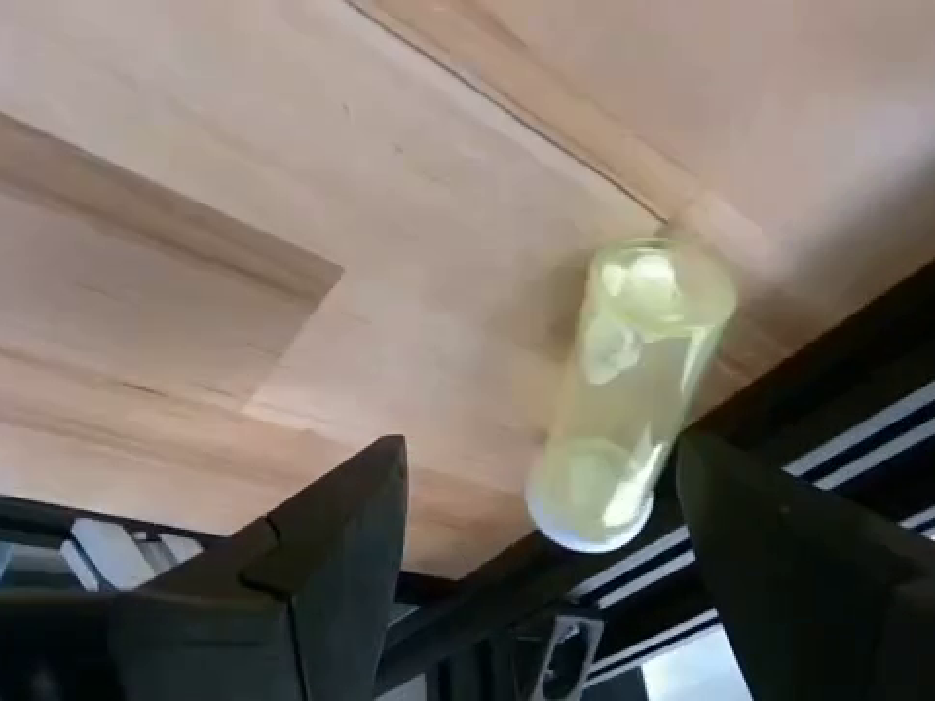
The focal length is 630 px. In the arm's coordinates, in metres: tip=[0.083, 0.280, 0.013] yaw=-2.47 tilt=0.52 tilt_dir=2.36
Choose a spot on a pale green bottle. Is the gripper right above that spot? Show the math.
Pale green bottle: pixel (624, 390)
Spot straight below the gripper: (542, 367)
Error right in the picture ≈ 0.014 m
Error up in the picture ≈ 0.004 m
Picture right, in the arm's axes = (cos(yaw), sin(yaw)) = (cos(-2.47), sin(-2.47)) = (-0.783, -0.622)
Picture up, in the arm's axes = (-sin(yaw), cos(yaw)) = (0.622, -0.783)
Move = error right × picture right + error up × picture up = 0.014 × (-0.783, -0.622) + 0.004 × (0.622, -0.783) = (-0.008, -0.012) m
Target = tip + move = (0.083, 0.280) + (-0.008, -0.012) = (0.075, 0.268) m
Distance to move = √((-0.008)² + (-0.012)²) = 0.014 m
Lined up (within 0.02 m)? 0.014 < 0.02, so yes
